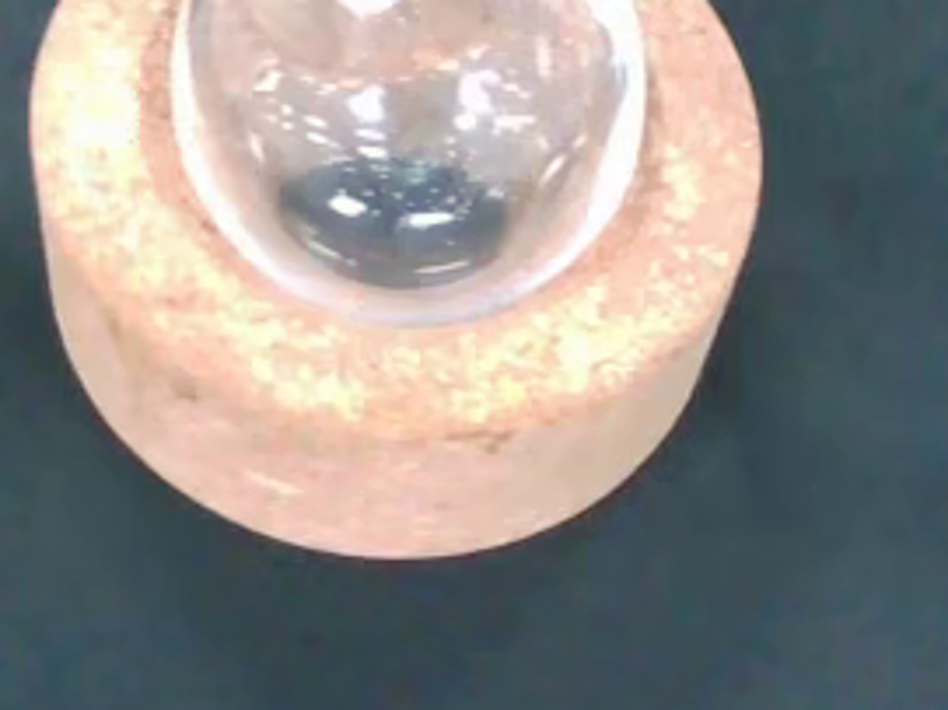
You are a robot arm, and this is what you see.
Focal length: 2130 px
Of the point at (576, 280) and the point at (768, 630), the point at (768, 630) is lower.
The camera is 8.1 in above the table.
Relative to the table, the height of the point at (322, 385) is 1.1 in.
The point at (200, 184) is 1.2 in above the table.
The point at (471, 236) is 1.3 in above the table.
